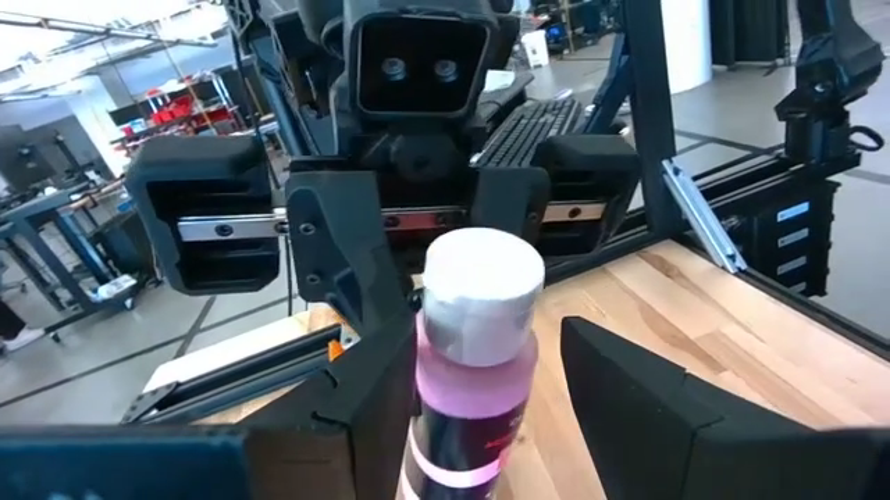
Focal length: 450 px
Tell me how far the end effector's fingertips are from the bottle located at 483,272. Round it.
2 cm
